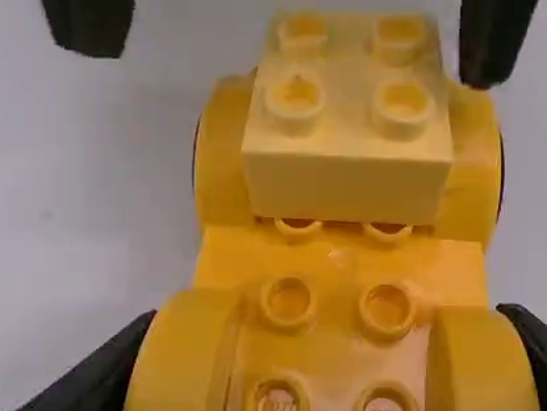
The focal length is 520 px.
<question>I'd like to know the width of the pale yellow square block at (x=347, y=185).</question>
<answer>Roughly 3.2 cm.</answer>
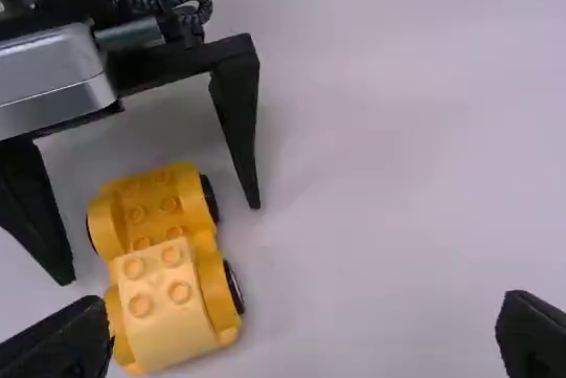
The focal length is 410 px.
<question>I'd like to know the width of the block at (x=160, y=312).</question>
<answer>Roughly 5.2 cm.</answer>
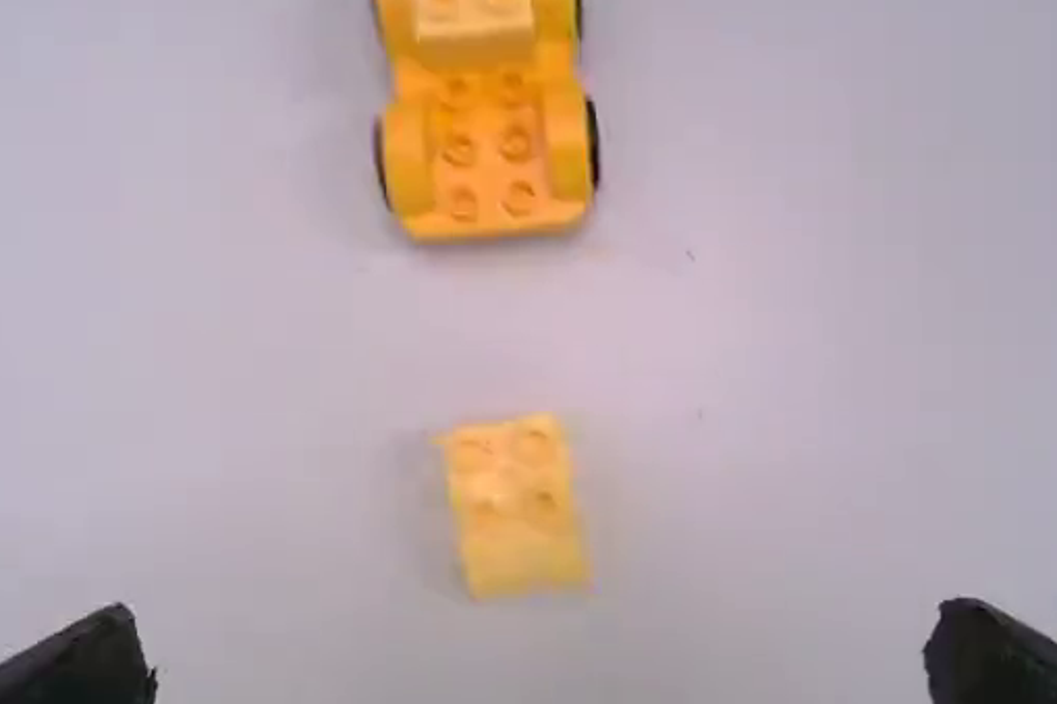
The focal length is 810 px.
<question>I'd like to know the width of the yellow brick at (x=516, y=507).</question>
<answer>Roughly 3.3 cm.</answer>
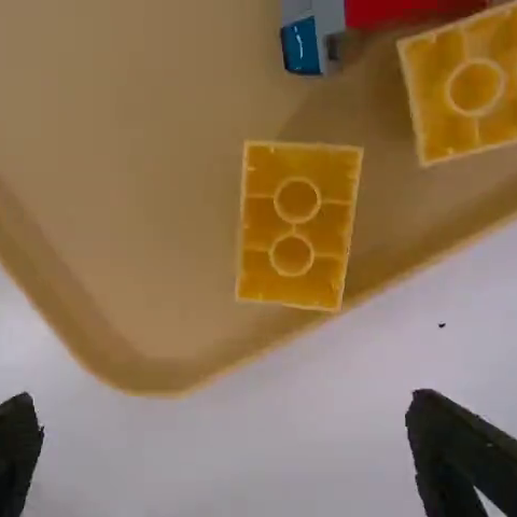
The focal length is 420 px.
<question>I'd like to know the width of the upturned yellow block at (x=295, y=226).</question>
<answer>Roughly 3.3 cm.</answer>
